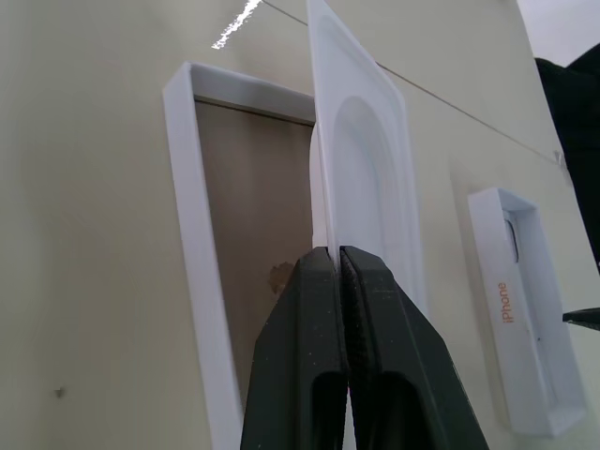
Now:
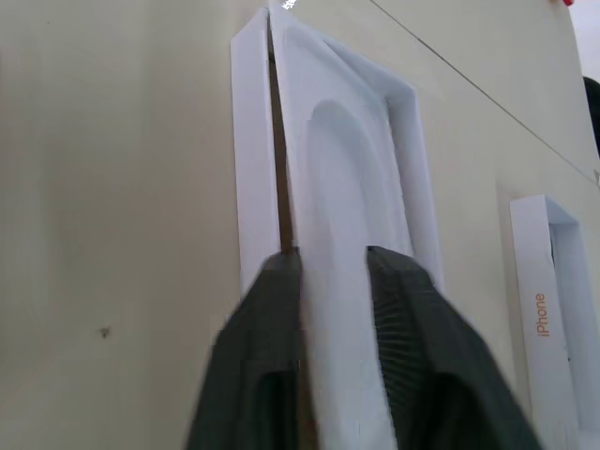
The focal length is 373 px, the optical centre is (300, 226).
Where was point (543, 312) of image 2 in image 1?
[506, 300]
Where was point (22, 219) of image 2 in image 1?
out of view
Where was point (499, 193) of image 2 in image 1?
[455, 190]
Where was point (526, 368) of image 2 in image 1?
[495, 355]
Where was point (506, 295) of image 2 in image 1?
[470, 288]
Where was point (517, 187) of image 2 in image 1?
[474, 180]
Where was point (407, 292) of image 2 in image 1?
on the gripper
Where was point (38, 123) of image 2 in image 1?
out of view
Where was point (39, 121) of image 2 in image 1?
out of view
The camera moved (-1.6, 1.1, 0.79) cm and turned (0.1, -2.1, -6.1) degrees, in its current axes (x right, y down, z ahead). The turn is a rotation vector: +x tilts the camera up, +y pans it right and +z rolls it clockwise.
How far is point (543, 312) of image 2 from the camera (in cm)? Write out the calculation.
Match in image 1: (506, 300)
Lens distortion: small
With the camera's turn undone = (506, 300) rotated by (-0.1, 2.1, 6.1) degrees = (515, 325)
Parallax in x = 515 − 543 = -28 px
Pixels from centre = 515 − 300 = 215 px
Depth = (focal length × move right − pixels from centre × move ahead) ÷ parallax = (373 × (-1.6) − 215 × 0.79) ÷ (-28) = (-596.8 − 169.85) ÷ (-28) = -766.65 ÷ (-28) = 27.4 cm
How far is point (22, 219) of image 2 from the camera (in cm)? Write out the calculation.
Match in image 1: out of view, so can't triangulate
Estimated depth ≈ 8.6 cm
